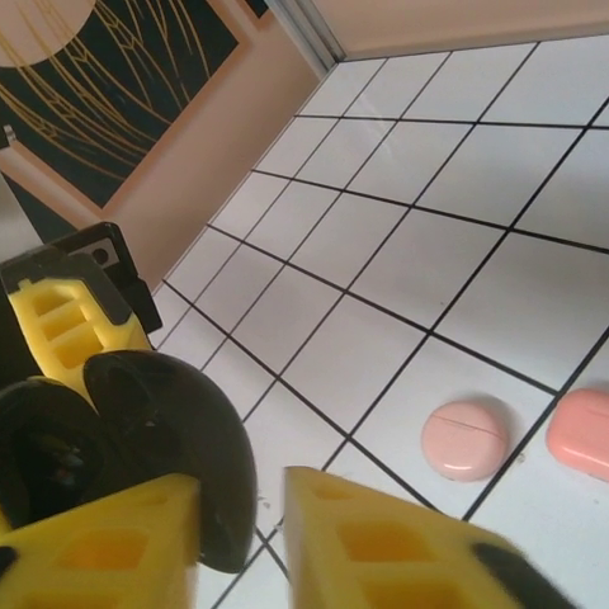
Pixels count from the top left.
Please tell me whether the rounded-rectangular pink case at (x=600, y=438) or the round pale pink case at (x=467, y=438) is farther from the camera. Tell me briefly. -> The round pale pink case is the farther one.
